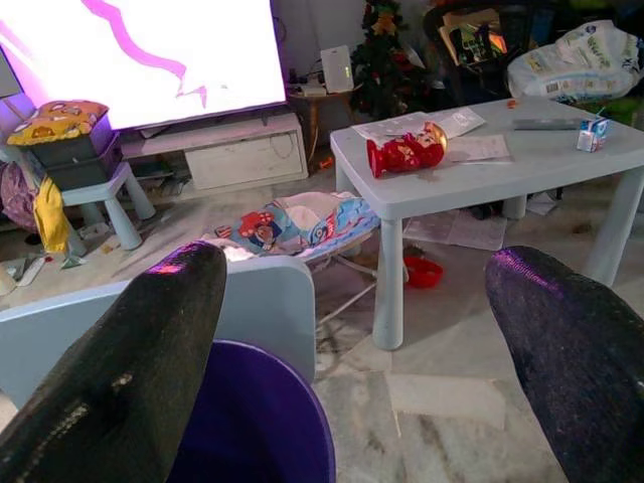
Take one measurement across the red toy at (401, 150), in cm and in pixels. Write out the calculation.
True span ~ 17.9 cm
Edges: (369, 157), (446, 141)
Span in the image = sqrt((446 - 369)**2 + (157 - 141)**2) = 79 px
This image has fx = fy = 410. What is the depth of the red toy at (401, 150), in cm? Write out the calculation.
Depth = focal length * true span / span in the image = 410 * 17.9 / 79 = 92.9 cm
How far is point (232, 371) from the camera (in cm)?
42.7
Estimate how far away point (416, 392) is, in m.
0.996
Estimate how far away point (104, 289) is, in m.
0.443
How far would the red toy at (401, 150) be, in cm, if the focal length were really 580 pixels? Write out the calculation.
Depth = focal length * true span / span in the image = 580 * 17.9 / 79 = 131.4 cm
